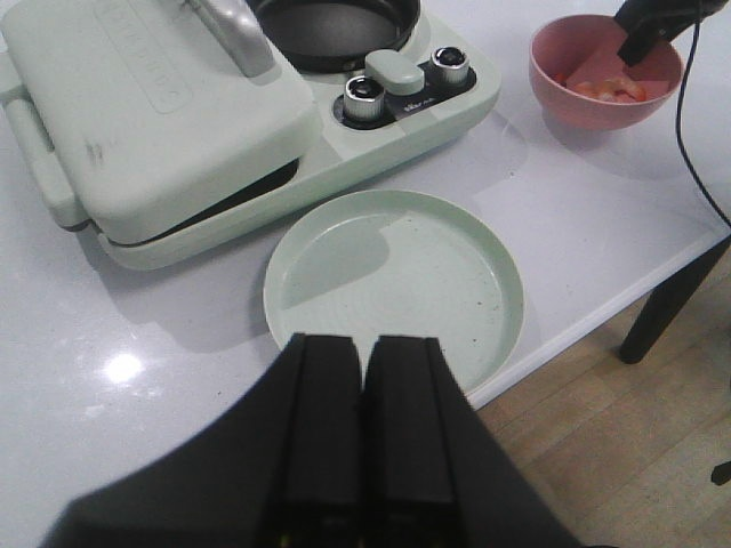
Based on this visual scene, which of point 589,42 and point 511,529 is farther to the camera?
point 589,42

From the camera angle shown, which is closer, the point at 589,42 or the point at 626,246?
the point at 626,246

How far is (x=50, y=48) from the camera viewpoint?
0.413 m

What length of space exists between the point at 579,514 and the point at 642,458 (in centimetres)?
18.7

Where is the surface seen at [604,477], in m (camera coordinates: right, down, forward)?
(0.470, 0.452, 1.114)

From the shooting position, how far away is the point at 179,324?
0.399 meters

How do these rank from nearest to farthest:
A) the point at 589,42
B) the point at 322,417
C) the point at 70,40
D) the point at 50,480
the point at 322,417 < the point at 50,480 < the point at 70,40 < the point at 589,42

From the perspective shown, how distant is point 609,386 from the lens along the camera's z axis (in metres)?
1.231

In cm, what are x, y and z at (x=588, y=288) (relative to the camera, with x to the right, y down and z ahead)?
(16.9, 3.0, 42.9)

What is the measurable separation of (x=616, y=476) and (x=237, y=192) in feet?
3.448

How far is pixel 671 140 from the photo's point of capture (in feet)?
1.740

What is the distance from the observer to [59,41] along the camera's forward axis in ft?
1.362

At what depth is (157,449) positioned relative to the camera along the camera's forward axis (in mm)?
348

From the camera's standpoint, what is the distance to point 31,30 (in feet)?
1.394

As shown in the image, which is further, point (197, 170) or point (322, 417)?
point (197, 170)

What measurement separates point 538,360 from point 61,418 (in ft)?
1.040

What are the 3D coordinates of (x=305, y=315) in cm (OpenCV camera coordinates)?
(-4.4, 4.8, 40.0)

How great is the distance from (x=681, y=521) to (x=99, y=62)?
121.7 cm

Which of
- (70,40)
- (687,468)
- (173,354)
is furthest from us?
(687,468)

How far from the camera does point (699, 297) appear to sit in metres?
1.372

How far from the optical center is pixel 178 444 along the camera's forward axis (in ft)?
1.110

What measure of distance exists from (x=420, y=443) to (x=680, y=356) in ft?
4.608

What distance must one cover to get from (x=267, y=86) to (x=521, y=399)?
1.016 meters
